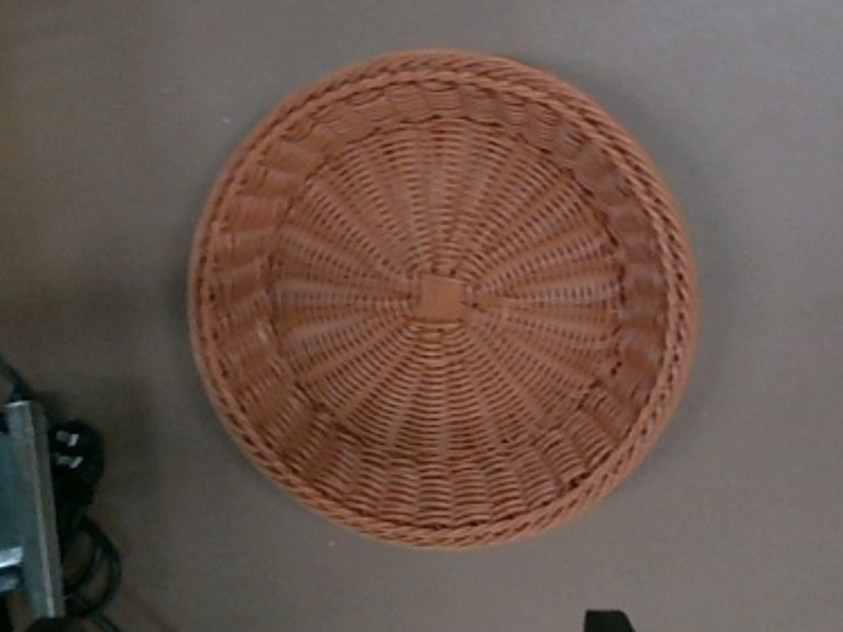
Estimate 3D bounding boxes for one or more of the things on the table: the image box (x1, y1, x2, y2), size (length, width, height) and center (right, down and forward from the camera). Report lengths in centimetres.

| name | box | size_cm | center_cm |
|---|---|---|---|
| brown wicker basket | [189, 49, 697, 549] | [28.1, 28.1, 5.9] | [1.4, -0.8, 52.5] |

